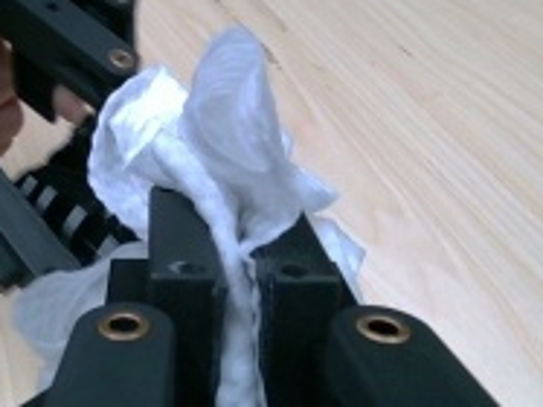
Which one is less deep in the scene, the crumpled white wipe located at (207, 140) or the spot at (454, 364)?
The spot at (454, 364), it seems.
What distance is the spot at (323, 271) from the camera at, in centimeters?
The spot at (323, 271) sits about 8.0 cm away.
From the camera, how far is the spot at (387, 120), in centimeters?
The camera is 37.4 cm from the spot at (387, 120).
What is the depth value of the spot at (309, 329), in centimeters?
The camera is 7.9 cm from the spot at (309, 329).
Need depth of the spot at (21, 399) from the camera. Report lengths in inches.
Around 9.6 in.
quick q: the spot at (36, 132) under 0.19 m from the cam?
No
